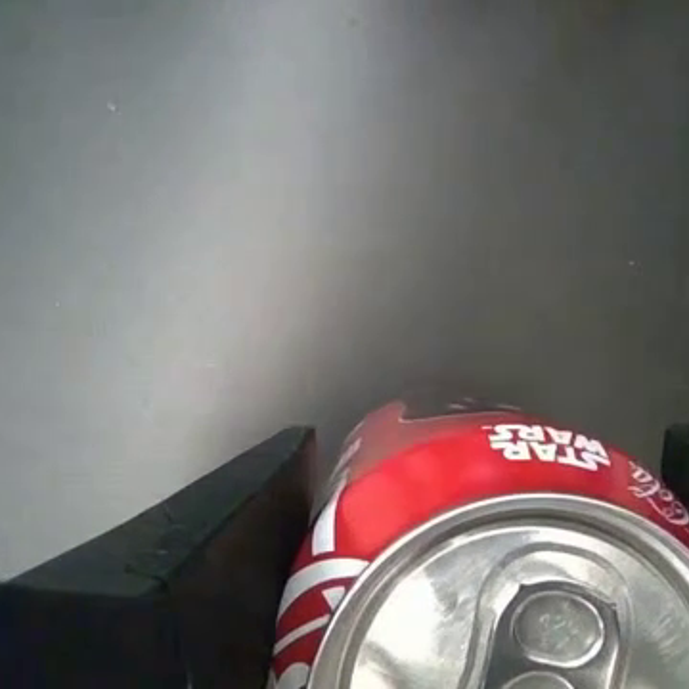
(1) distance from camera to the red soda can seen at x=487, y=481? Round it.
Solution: 7 cm
